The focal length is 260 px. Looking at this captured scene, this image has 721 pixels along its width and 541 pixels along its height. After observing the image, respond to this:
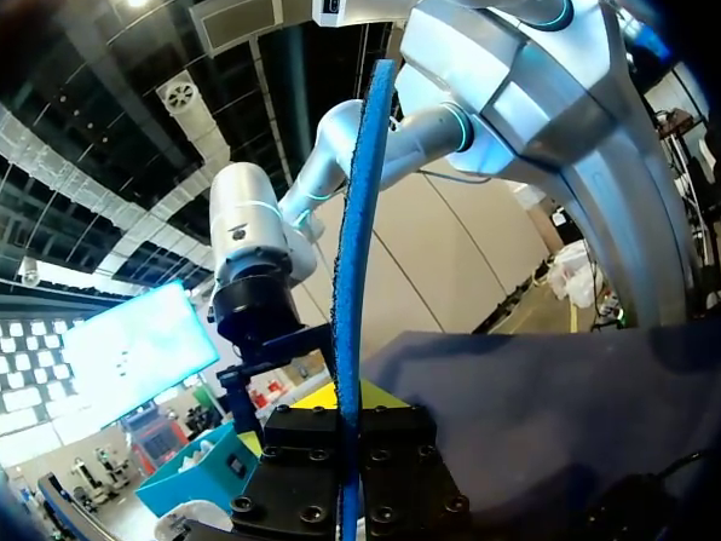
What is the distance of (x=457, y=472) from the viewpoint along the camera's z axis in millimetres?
210

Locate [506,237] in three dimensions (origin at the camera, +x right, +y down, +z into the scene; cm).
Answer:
(157.1, -36.7, 242.9)

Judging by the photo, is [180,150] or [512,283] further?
[180,150]

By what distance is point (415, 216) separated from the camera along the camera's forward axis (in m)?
2.384

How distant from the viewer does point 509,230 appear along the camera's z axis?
2.436 metres

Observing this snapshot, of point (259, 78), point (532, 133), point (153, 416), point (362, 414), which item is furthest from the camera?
point (259, 78)

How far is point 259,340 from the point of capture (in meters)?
0.220

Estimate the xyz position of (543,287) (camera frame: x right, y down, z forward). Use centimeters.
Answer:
(185.8, 14.5, 210.5)

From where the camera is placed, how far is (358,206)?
0.241ft

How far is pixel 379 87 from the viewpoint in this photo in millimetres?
69

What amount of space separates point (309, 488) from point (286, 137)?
641.0cm

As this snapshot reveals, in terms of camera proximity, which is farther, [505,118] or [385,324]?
[385,324]

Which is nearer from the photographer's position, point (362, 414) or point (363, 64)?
point (362, 414)

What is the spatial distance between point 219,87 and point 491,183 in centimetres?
459.6

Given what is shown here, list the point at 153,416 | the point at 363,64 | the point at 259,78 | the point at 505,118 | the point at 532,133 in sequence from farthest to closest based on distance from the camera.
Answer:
the point at 363,64, the point at 259,78, the point at 153,416, the point at 505,118, the point at 532,133

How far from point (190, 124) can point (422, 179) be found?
12.786 feet

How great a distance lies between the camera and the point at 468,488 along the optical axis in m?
0.176

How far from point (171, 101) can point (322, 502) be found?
4640 millimetres

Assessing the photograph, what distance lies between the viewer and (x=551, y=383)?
23.6 cm

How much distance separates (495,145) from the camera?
457mm

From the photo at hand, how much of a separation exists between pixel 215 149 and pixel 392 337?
4713 mm

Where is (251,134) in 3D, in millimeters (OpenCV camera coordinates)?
(-2368, -3023, 4705)

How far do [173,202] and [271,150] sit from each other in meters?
2.620
